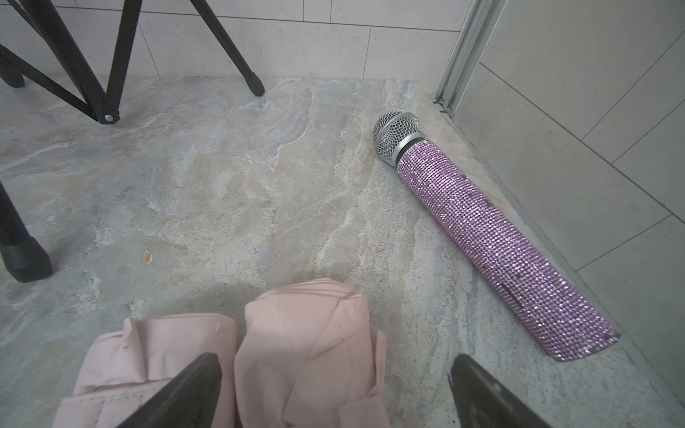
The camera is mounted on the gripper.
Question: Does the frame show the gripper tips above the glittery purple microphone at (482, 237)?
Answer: No

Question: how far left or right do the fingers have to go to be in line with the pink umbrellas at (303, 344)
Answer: Left by 1.4 cm

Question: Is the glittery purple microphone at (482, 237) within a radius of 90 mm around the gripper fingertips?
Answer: No

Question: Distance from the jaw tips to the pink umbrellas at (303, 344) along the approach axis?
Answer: 1.7 cm

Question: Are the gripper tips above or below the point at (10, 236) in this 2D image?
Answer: Below

